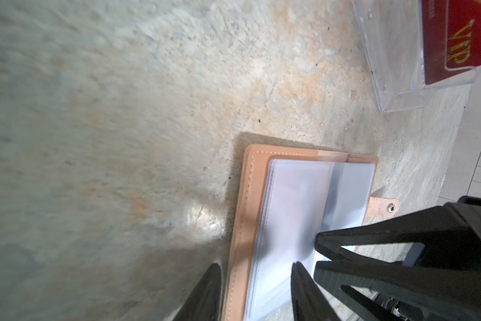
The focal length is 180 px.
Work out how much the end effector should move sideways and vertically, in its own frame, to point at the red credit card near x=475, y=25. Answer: It's 5.6 in to the right and 4.3 in up.
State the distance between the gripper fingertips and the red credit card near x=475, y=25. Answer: I estimate 7.8 in.
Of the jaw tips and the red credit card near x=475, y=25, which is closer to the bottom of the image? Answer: The jaw tips are closer to the bottom edge than the red credit card near x=475, y=25.
